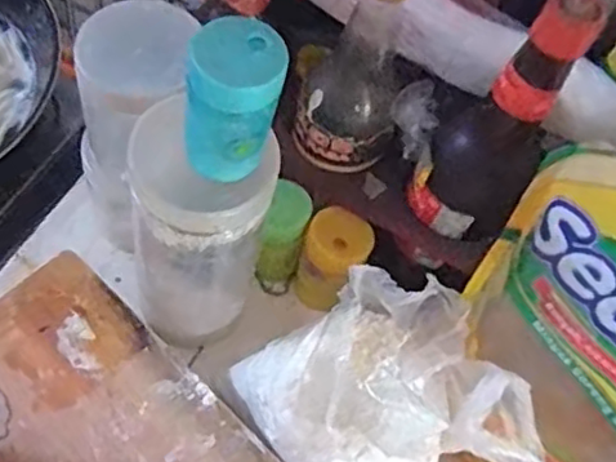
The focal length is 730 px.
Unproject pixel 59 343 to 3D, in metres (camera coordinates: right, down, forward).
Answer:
(-0.178, 0.081, 0.509)

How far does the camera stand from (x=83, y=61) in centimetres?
46.3

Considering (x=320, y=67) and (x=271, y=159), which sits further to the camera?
(x=320, y=67)

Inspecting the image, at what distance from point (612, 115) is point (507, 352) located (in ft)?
0.537

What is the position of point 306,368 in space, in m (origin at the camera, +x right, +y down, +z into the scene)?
(-0.003, 0.086, 0.474)

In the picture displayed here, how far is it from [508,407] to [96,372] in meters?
0.270

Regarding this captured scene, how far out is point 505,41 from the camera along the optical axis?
485 millimetres

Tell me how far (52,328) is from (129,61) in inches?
7.86

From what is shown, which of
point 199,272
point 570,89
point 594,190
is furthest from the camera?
point 199,272

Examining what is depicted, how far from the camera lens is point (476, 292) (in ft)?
1.714

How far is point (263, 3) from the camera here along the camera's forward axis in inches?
19.95

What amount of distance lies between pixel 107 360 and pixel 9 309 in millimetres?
82

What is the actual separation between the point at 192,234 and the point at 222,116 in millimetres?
91

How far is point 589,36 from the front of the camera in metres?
0.408

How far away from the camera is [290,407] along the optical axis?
0.485 metres

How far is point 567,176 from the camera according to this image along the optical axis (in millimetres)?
415

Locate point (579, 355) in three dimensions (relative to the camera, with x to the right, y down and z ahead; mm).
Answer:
(149, 68, 445)

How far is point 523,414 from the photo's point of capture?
469 millimetres

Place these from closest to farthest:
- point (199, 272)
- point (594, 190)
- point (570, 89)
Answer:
point (594, 190)
point (570, 89)
point (199, 272)

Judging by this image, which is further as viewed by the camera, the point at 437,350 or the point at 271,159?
the point at 437,350

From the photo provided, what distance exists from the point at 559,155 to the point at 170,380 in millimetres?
288

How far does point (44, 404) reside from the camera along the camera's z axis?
0.489 metres
